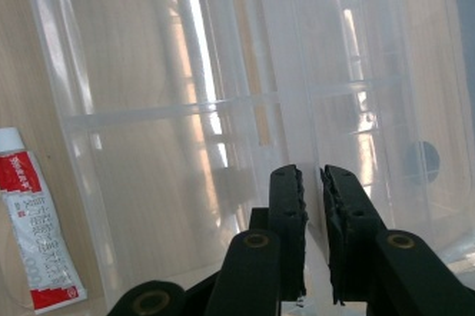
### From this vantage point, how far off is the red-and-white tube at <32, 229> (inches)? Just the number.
8.7

